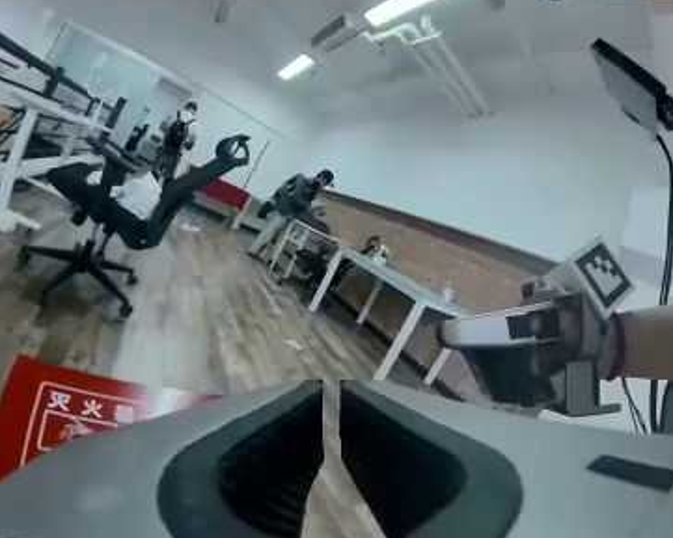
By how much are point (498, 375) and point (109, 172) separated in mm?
1303

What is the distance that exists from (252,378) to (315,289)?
2210mm

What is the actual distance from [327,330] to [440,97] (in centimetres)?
317.9

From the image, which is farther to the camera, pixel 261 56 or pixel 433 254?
pixel 261 56

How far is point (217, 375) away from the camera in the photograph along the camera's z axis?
49.28 inches

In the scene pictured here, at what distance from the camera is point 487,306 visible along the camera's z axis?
2291mm

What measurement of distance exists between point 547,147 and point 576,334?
9.125 ft

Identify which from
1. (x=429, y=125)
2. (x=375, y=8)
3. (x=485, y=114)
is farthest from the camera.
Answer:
(x=429, y=125)

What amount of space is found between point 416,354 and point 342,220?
7.681 ft

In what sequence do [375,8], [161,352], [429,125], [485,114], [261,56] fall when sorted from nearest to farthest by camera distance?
[161,352] → [375,8] → [485,114] → [429,125] → [261,56]

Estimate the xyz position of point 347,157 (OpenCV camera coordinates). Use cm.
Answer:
(18.9, -183.8, 439.9)

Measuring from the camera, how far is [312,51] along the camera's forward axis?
3.256 metres

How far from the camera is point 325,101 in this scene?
17.102ft

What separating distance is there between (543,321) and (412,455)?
0.683 feet

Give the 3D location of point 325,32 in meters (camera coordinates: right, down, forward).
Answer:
(-0.119, -2.683, 2.569)

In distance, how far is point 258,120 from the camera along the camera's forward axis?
4874mm

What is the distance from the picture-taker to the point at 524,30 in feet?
5.647

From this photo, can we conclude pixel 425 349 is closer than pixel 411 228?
Yes

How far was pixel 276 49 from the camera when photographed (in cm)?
408.0

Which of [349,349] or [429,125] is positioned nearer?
[349,349]

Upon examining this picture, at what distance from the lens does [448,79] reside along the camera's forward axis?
2370mm

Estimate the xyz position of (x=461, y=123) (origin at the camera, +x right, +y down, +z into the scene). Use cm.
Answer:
(146.2, -166.5, 286.1)

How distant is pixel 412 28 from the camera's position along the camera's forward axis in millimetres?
1942
